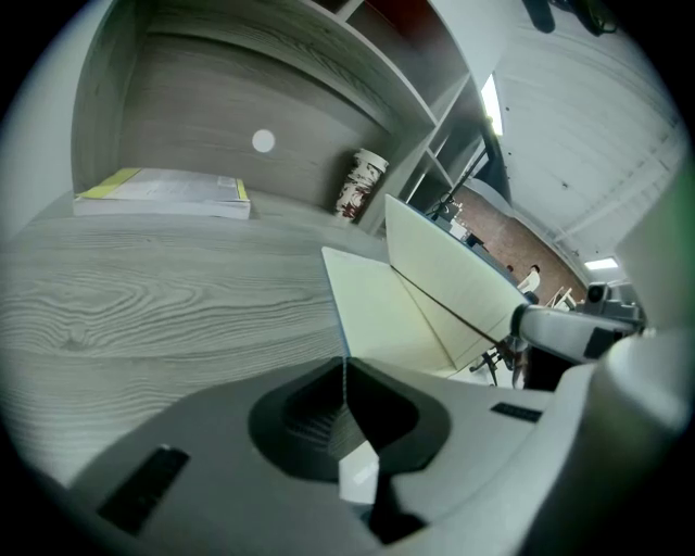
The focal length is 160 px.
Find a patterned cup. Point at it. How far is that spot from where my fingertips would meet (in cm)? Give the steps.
Where the fingertips would meet: at (357, 352), depth ≈ 11.0 cm
Patterned cup: at (364, 186), depth ≈ 37.1 cm
Ahead = object depth - fingertip depth = 37.1 - 11.0 = 26.1 cm
Right of the fingertips ≈ 3.6 cm
Down from the fingertips ≈ -28.0 cm
Total distance = sqrt(ahead^2 + right^2 + down^2) = sqrt(26.1^2 + 3.6^2 + (-28.0)^2) = 38.4 cm
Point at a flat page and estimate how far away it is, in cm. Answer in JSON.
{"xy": [376, 315], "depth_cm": 18.2}
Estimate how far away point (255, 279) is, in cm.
13.8
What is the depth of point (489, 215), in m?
3.461
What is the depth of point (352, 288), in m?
0.202
